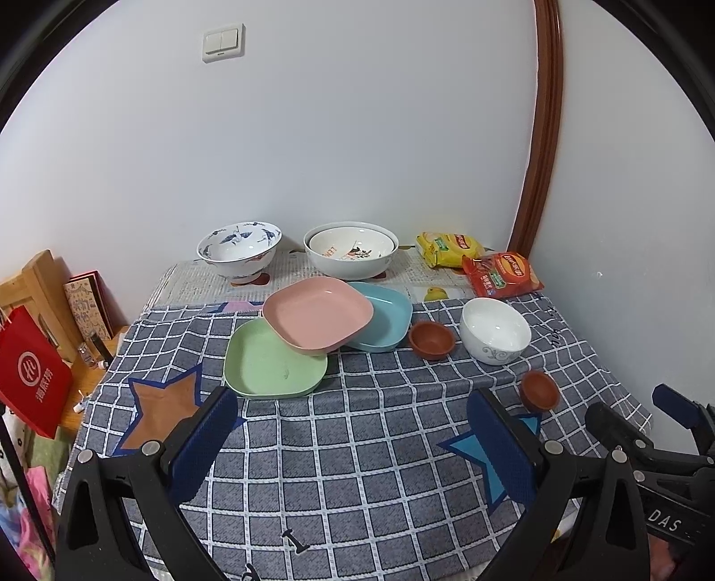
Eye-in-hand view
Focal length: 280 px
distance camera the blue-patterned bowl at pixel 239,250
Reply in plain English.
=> The distance between the lens and the blue-patterned bowl at pixel 239,250 is 58.5 centimeters.
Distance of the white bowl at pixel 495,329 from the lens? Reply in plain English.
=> Looking through the camera, the white bowl at pixel 495,329 is about 42.4 centimeters away.
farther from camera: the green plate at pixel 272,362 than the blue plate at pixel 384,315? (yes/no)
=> no
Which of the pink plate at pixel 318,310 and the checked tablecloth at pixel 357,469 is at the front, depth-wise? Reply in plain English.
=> Looking at the pink plate at pixel 318,310 and the checked tablecloth at pixel 357,469, what sits nearer the lens is the checked tablecloth.
